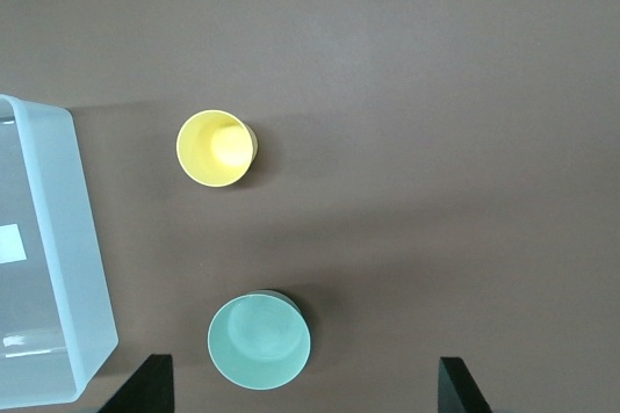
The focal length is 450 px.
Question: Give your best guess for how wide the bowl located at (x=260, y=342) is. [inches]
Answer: 4.6 inches

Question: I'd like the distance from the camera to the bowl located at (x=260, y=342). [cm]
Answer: 55.4 centimetres

